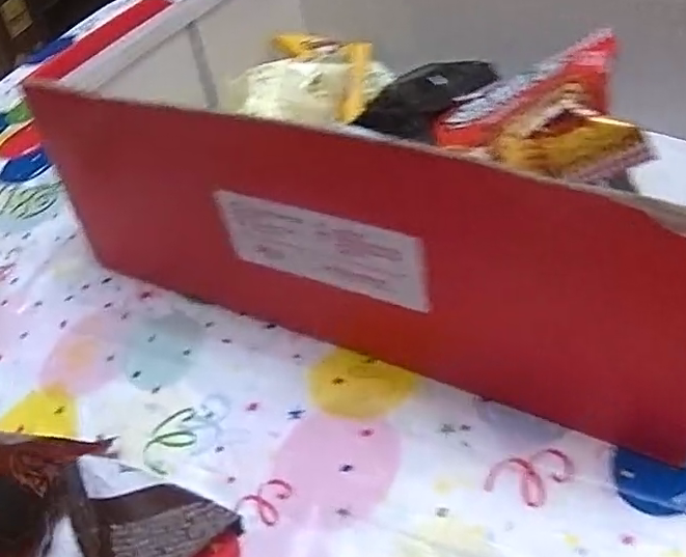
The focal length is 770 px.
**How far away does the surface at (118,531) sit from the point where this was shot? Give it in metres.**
0.221m.

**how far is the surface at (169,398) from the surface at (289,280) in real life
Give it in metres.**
0.068m.

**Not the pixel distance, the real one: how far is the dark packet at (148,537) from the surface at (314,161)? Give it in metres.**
0.128m.

